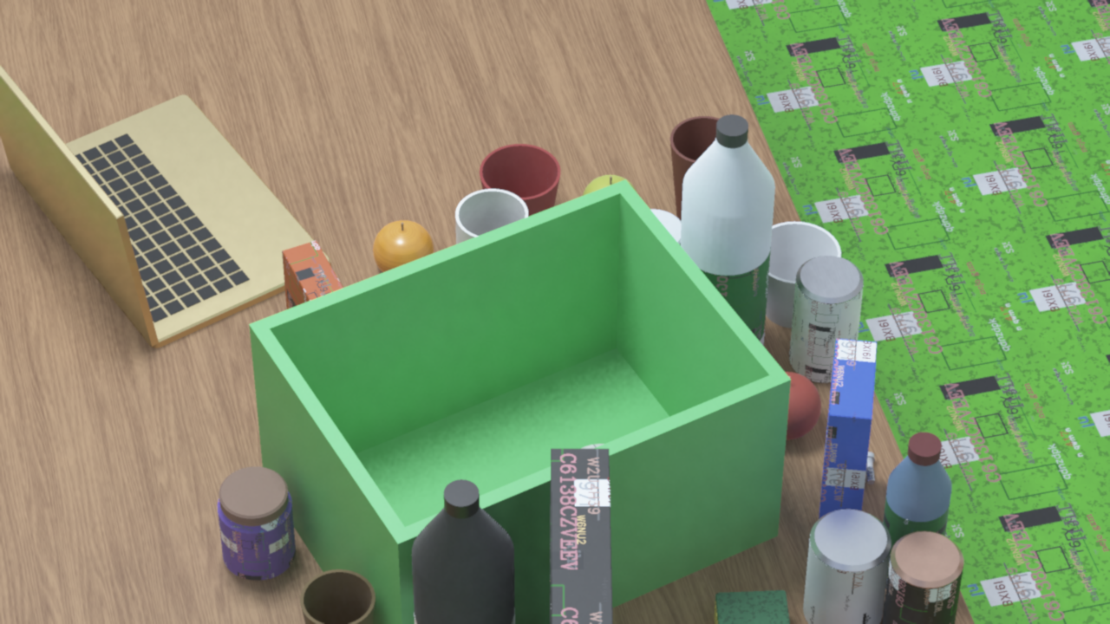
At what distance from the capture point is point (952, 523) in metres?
3.97

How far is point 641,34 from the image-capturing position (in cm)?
357.7

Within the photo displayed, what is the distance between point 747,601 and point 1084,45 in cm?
183.8

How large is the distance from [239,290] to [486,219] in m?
0.26

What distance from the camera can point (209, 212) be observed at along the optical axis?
3.36 meters

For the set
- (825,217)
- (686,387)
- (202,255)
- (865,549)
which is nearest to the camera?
(865,549)

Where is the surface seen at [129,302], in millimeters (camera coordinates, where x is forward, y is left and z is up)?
(3221, 426, 9)

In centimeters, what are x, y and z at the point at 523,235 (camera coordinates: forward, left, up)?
(305.1, 3.0, 7.3)

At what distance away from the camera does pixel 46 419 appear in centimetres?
317.2

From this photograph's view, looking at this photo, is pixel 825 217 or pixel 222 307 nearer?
pixel 222 307

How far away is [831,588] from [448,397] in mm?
453

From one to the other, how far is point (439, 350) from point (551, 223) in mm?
168

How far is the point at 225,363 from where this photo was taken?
322.6cm

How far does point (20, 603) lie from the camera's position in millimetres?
3012

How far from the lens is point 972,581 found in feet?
12.82

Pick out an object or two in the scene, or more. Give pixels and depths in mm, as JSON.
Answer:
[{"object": "jar", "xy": [256, 523], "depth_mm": 2970}, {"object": "bottle", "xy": [731, 221], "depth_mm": 3045}]

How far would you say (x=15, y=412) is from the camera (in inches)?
125.15

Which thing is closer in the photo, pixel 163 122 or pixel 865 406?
pixel 865 406
